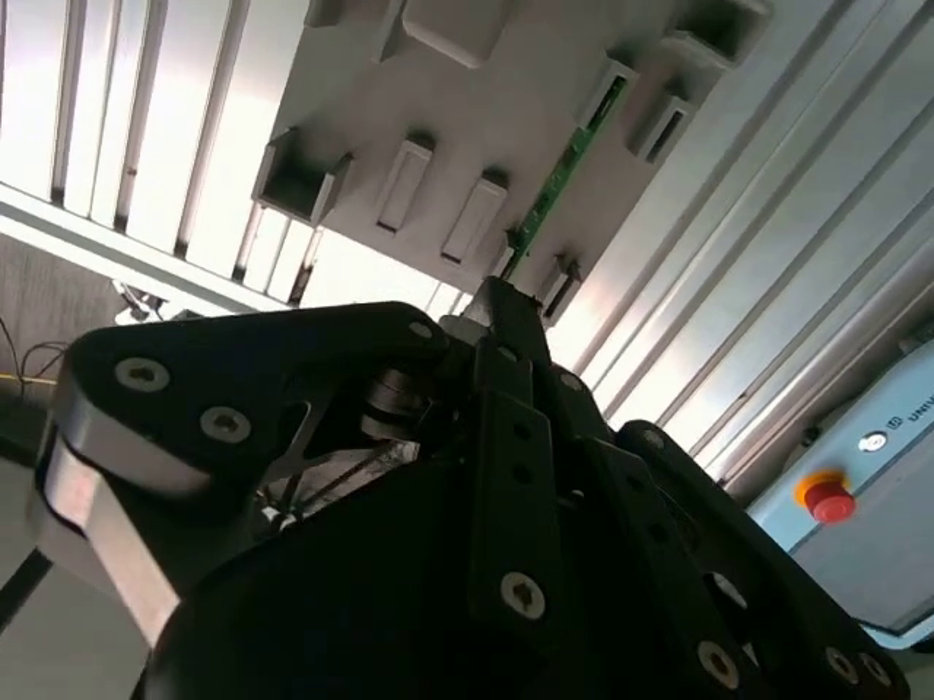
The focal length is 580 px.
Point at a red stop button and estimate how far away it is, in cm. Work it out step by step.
Location: (832, 503)
Endpoints: (814, 485), (845, 520)
Apparent span = sqrt((845 - 814)^2 + (520 - 485)^2) = 47 px
Physical span ≈ 3.0 cm
Distance = focal length * physical span / apparent span = 580 * 3.0 / 47 = 37.0 cm
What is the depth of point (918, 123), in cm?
31.6
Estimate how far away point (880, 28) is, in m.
0.294
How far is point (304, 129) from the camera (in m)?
0.327
